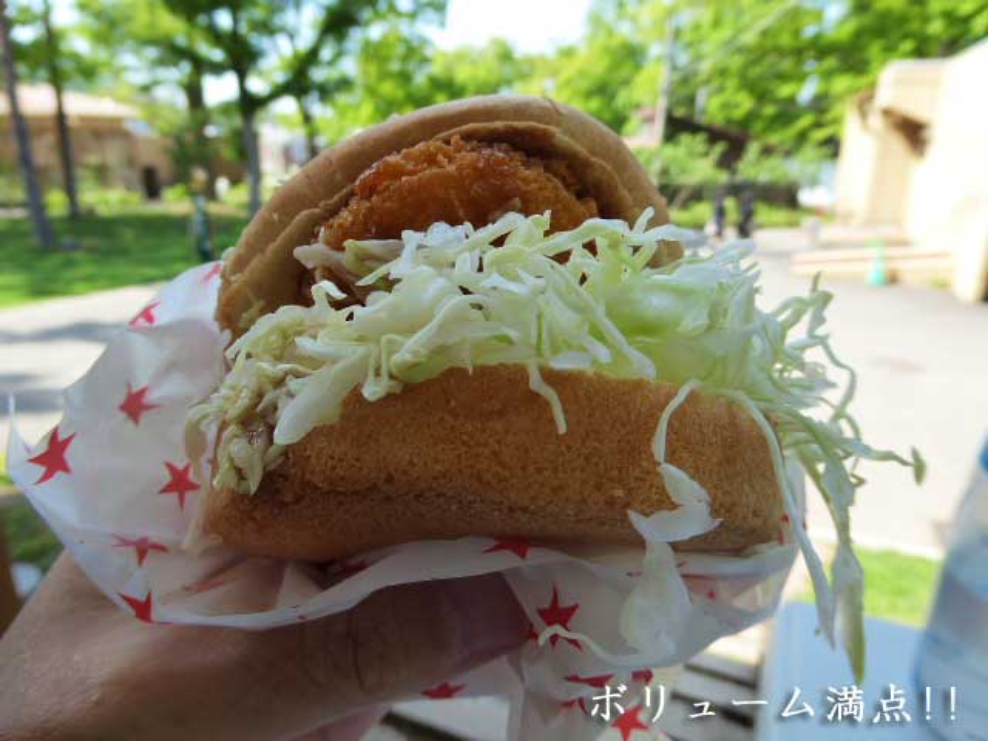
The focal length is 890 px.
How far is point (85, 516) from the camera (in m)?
0.176
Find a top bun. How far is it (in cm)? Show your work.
Pixel: (360, 152)
Opposite edges: (230, 253), (615, 133)
Apparent size = √((615 - 230)² + (253 - 133)²) = 403 px
Physical size ≈ 7.9 cm
Depth = focal length × physical size / apparent size = 890 × 7.9 / 403 = 17.4 cm
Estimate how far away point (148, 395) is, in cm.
19.3
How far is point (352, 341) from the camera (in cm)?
14.3
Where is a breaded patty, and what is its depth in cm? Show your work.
Pixel: (456, 190)
Opposite edges: (326, 224), (576, 181)
Apparent size = √((576 - 326)² + (224 - 181)²) = 254 px
Physical size ≈ 4.7 cm
Depth = focal length × physical size / apparent size = 890 × 4.7 / 254 = 16.5 cm
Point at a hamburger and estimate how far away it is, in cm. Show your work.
Pixel: (508, 355)
Opposite edges: (218, 312), (916, 460)
Apparent size = √((916 - 218)² + (460 - 312)²) = 714 px
Physical size ≈ 11.8 cm
Depth = focal length × physical size / apparent size = 890 × 11.8 / 714 = 14.7 cm
